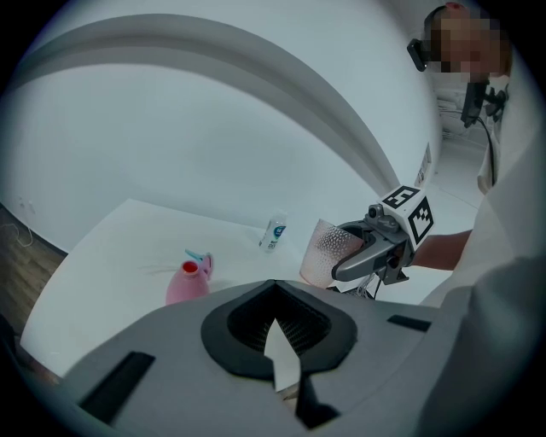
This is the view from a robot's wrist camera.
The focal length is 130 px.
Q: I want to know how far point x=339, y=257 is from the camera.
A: 0.156 m
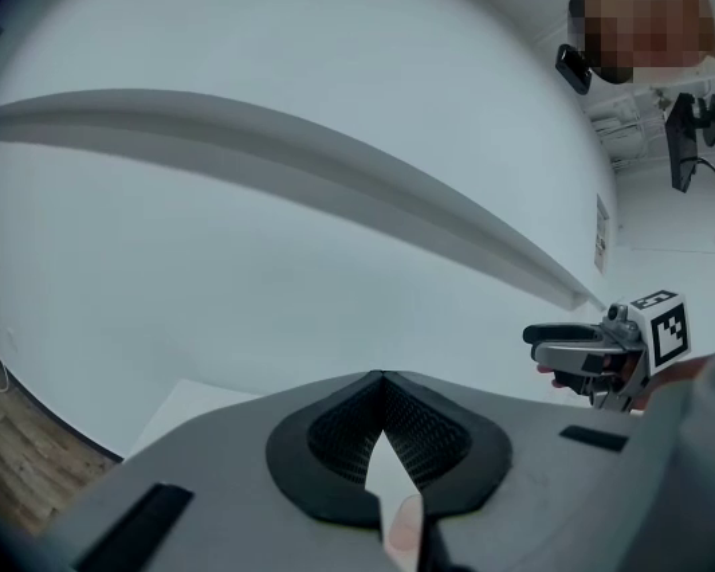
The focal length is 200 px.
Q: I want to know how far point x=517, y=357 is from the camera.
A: 0.884 m
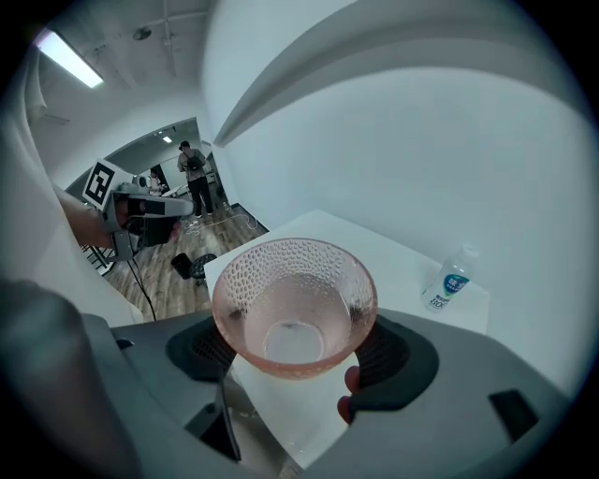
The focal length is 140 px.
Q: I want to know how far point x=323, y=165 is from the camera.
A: 0.644 m
